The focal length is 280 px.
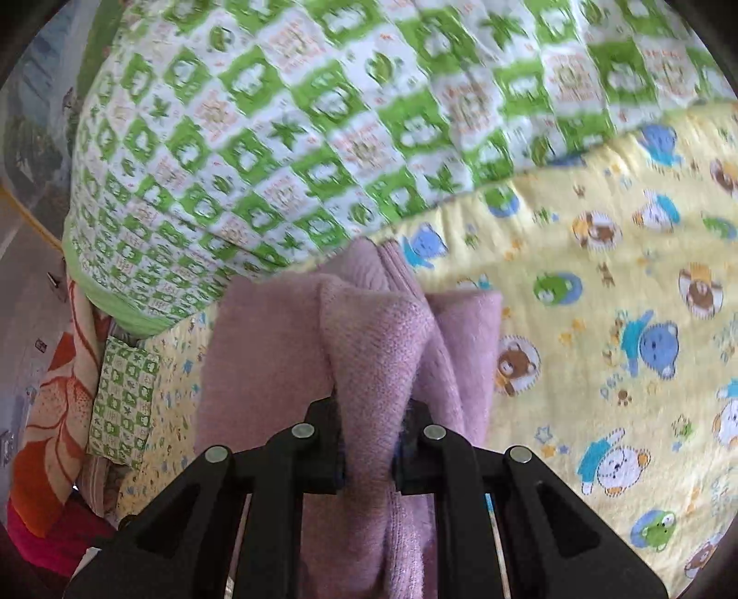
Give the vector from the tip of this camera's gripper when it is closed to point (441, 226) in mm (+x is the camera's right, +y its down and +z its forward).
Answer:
(53, -92, 63)

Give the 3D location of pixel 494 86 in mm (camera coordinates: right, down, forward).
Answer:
(73, -125, 114)

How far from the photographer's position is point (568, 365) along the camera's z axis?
10.5cm

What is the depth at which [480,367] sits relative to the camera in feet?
0.388

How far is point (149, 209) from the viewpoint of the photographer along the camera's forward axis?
22.4 centimetres

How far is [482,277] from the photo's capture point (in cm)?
16.4

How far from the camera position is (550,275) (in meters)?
0.130

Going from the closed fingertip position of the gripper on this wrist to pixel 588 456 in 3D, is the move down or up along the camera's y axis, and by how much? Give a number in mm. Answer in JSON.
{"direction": "down", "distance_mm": 30}

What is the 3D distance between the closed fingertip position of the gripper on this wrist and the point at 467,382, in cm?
4.5

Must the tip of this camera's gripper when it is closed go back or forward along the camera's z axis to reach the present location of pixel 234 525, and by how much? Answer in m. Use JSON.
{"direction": "back", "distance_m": 0.078}

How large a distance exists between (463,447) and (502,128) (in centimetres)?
18.2

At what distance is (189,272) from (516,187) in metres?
0.388

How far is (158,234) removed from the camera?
261 mm

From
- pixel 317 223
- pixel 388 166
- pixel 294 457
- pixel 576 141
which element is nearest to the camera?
pixel 294 457

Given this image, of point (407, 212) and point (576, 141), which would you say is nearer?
point (576, 141)

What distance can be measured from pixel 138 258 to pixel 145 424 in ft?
1.481

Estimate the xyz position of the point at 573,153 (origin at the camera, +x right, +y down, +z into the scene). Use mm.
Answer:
(132, -97, 125)

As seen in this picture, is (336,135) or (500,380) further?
(336,135)

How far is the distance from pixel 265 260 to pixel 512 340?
0.834 feet

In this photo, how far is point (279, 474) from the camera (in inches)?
2.41

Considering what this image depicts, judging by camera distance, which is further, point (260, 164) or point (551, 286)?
point (260, 164)

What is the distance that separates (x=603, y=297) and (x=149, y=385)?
78.2 cm

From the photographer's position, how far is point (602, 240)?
0.114m

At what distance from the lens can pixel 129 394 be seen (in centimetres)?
48.7

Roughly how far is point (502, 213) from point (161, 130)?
27.4 centimetres

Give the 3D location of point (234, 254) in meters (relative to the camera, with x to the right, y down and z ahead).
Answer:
(-0.147, -0.057, 0.289)

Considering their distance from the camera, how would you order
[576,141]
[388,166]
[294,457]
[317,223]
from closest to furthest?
1. [294,457]
2. [576,141]
3. [388,166]
4. [317,223]
